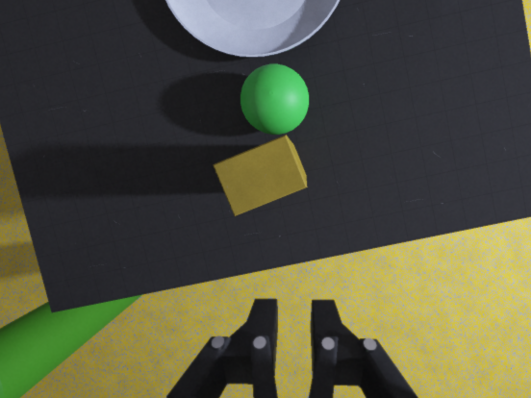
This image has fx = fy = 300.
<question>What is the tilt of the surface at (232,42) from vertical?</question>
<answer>63°</answer>
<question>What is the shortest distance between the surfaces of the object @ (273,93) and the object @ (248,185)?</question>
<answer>0.012m</answer>
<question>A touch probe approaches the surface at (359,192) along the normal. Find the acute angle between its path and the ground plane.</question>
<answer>90°</answer>
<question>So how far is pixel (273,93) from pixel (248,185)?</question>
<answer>0.106m</answer>
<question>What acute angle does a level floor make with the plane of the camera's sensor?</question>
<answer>11°</answer>
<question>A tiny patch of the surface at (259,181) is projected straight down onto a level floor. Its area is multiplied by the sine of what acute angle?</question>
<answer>90°</answer>
